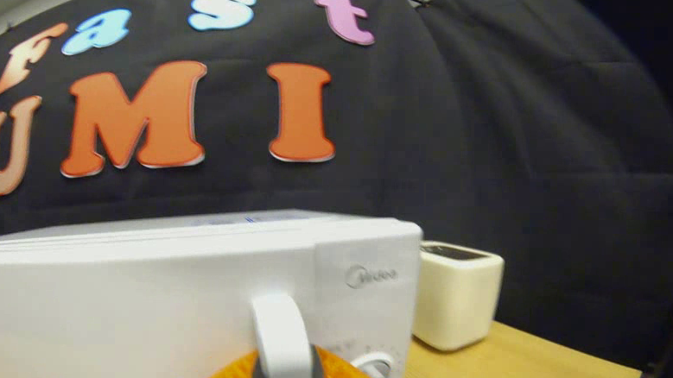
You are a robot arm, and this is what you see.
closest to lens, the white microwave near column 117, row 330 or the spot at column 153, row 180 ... white microwave near column 117, row 330
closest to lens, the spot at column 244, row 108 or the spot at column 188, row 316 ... spot at column 188, row 316
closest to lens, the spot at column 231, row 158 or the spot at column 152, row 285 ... spot at column 152, row 285
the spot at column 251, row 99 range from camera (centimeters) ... 63.7
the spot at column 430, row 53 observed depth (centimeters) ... 70.6
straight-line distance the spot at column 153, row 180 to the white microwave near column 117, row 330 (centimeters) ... 55.9
